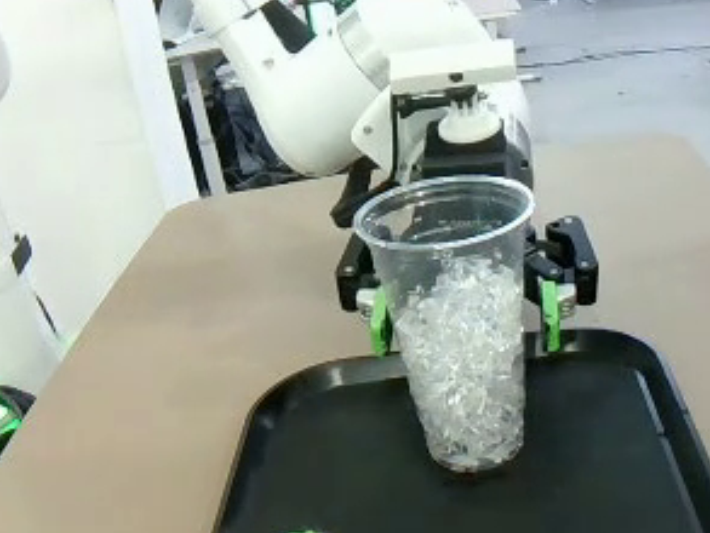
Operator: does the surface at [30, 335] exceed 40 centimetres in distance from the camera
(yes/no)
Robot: Yes.
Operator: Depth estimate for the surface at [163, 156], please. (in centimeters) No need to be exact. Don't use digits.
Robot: Two hundred one centimetres.
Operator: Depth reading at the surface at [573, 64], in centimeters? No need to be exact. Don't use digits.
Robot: Five hundred four centimetres.
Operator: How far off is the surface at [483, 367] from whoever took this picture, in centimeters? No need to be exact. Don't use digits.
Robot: Forty-four centimetres.
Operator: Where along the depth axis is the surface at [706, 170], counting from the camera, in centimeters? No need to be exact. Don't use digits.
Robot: Eighty centimetres.
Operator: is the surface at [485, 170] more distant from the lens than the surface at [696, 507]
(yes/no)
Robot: Yes.
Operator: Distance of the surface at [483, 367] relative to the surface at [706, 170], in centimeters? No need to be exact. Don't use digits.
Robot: Forty-eight centimetres.
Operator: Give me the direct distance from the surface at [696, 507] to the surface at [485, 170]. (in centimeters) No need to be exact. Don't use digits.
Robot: Twenty-four centimetres.
